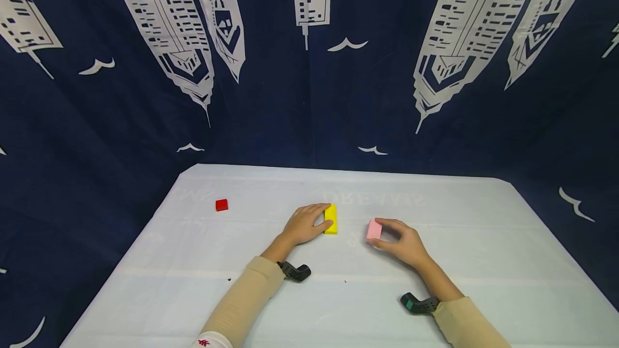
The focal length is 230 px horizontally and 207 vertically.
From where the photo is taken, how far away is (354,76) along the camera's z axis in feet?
1.656

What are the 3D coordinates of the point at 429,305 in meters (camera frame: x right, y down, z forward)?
(0.225, 0.259, 0.410)

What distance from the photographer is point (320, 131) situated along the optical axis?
2.033 feet

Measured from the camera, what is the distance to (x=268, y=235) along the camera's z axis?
0.561 m

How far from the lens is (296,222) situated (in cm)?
54.0

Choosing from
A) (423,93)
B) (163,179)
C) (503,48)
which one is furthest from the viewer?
(163,179)

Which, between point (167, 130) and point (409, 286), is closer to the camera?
point (409, 286)

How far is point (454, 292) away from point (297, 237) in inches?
12.18

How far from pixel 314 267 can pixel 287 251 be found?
6.9cm

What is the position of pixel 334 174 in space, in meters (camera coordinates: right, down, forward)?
(0.099, 0.000, 0.726)

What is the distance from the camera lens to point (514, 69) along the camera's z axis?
0.439 meters

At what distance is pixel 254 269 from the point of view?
0.440 metres

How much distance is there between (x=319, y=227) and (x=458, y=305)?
11.43 inches

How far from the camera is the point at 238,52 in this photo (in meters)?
0.461

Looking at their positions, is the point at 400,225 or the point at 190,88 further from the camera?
the point at 190,88

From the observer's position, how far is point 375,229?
0.531m

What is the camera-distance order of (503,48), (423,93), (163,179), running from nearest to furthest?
(503,48)
(423,93)
(163,179)

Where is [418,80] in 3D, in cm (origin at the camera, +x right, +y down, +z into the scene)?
(25.2, -22.9, 50.3)

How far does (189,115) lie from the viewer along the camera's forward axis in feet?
2.063

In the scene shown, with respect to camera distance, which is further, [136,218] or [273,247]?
[136,218]

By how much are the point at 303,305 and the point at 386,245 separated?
0.213m

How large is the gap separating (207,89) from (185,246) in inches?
16.67

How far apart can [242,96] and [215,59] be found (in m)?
0.100
